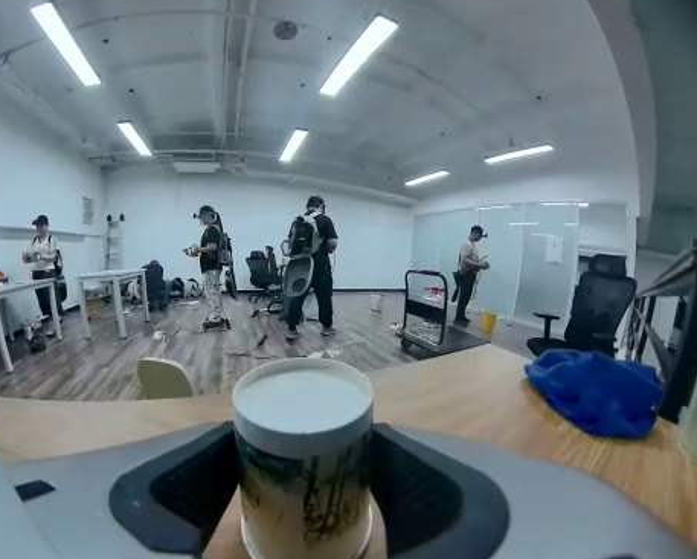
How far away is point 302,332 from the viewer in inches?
109.70

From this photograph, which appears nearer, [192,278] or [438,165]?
[192,278]

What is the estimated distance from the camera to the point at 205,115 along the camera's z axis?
3135 mm

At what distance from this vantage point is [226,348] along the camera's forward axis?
6.563ft

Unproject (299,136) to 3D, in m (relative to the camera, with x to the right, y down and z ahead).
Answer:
(-0.684, -2.273, 3.343)

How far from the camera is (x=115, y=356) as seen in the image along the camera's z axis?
4.495ft

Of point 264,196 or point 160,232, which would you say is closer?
point 160,232

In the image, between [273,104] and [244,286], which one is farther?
[244,286]

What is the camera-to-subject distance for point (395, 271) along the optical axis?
7.148 metres

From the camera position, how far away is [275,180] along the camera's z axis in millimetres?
5276

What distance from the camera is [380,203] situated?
6.724 m

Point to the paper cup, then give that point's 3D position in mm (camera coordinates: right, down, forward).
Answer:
(304, 465), at (-10, 52, 51)

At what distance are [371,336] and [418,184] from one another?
5.639 metres

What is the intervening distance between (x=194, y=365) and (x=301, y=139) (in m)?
3.592

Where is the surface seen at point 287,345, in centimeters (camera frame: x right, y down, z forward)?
(-63.7, 70.2, 229.3)

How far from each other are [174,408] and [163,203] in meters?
5.764

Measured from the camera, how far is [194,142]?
364.8 centimetres

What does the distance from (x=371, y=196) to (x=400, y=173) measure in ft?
3.429
